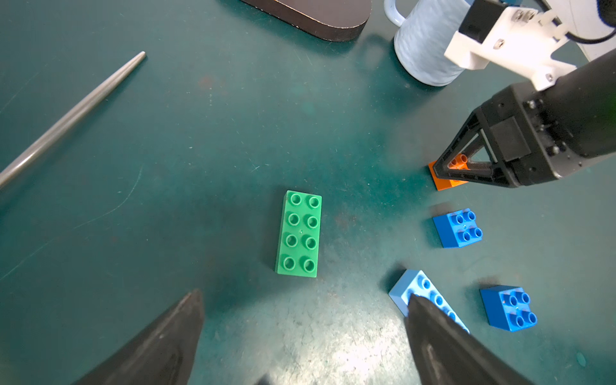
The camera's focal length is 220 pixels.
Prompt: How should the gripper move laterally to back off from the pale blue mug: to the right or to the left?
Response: left

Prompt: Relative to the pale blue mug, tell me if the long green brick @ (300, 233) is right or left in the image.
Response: left

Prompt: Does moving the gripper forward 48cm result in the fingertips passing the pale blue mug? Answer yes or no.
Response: yes

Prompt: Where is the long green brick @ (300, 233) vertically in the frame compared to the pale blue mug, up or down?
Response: down

